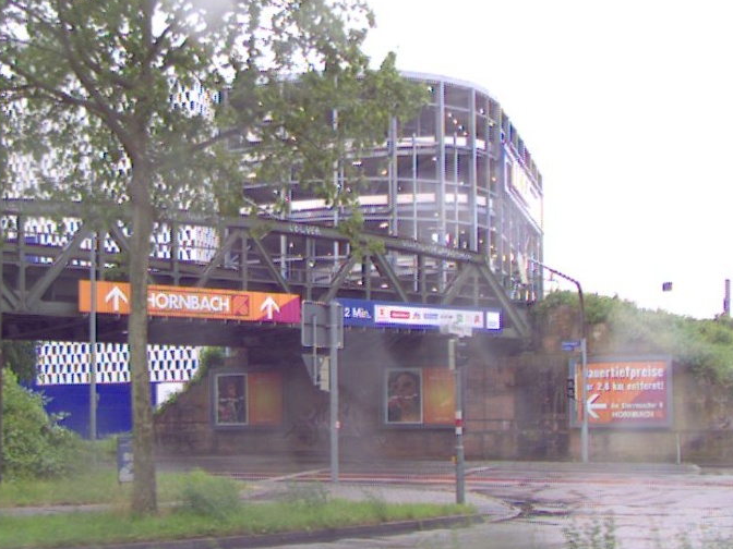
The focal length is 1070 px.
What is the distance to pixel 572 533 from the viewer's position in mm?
8506

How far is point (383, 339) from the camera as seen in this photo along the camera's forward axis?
49737 millimetres

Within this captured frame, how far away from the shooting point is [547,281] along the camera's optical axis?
49.3 m

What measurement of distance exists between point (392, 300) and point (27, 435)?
21.3m

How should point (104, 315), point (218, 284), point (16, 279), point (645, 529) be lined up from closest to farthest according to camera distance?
point (645, 529) → point (16, 279) → point (218, 284) → point (104, 315)

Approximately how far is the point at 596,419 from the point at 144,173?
108 ft

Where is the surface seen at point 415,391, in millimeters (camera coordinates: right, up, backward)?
(2061, -5084, -48646)

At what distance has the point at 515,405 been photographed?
47.7 metres

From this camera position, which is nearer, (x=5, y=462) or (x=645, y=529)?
(x=645, y=529)

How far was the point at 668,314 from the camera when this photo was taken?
50.1 meters

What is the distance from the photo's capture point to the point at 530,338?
48.7 m

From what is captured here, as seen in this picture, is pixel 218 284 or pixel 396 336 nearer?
pixel 218 284

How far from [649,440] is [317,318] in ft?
73.9

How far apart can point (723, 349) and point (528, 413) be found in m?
8.29

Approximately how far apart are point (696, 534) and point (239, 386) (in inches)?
1679

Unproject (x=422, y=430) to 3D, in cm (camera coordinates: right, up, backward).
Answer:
(239, -675, -4857)

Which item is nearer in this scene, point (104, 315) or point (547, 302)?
point (104, 315)

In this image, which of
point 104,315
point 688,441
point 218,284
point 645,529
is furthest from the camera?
point 688,441

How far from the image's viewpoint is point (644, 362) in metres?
46.4

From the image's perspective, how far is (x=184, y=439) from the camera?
2028 inches

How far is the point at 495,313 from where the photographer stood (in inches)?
1860

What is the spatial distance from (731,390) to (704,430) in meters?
1.87

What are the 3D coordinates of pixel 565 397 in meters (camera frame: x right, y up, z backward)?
(8.18, -5.05, -46.98)
